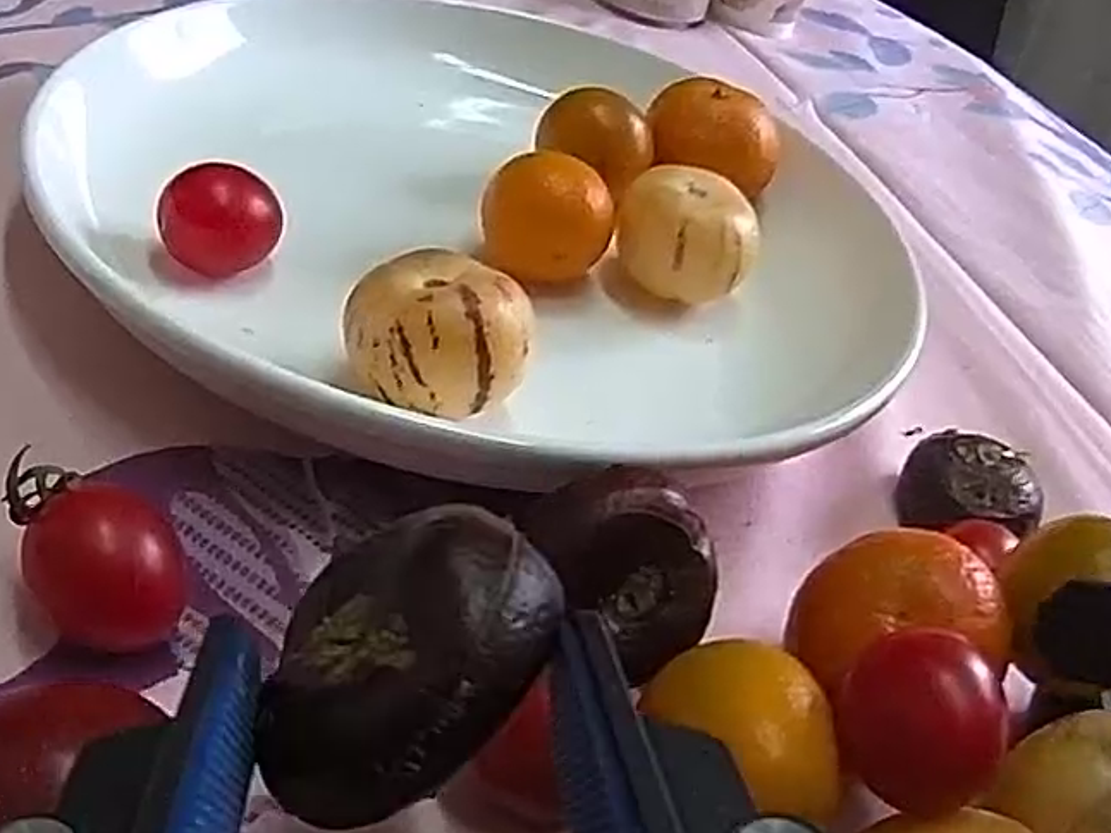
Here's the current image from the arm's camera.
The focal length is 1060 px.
Can the hand, opened 5 centimeters, get around the small red tomato seen at (220, 219)?
yep

The white plate or the small red tomato seen at (220, 219), farther from camera?
the white plate

What is the distance between the small red tomato seen at (220, 219) and the white plate seen at (374, 111), measured point to point?
12.4 centimeters

